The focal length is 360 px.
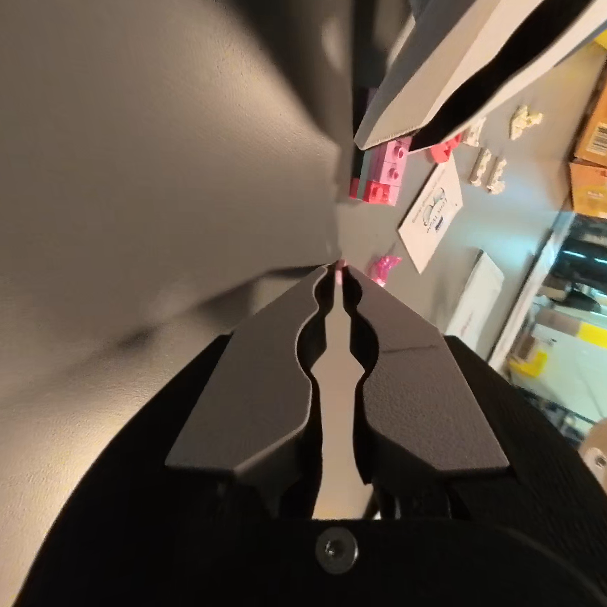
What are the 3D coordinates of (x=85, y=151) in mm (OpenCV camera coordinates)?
(-45, -32, 80)

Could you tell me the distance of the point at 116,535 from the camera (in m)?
0.059

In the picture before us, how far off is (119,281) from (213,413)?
0.142 ft

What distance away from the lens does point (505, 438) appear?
0.066m

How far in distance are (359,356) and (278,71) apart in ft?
0.281

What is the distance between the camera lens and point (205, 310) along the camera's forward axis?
0.118 meters

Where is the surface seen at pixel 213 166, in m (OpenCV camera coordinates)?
(-0.023, -0.038, 0.101)

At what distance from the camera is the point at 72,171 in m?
0.080

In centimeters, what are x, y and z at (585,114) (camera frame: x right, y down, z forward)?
(33.9, -22.6, 39.3)

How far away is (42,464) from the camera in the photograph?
0.100 meters

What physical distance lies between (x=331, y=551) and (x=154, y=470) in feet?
0.114

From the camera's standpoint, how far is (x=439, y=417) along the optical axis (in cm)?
7.2

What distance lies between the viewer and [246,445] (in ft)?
0.230

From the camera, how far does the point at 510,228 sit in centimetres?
33.8

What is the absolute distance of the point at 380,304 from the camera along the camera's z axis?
0.106 metres
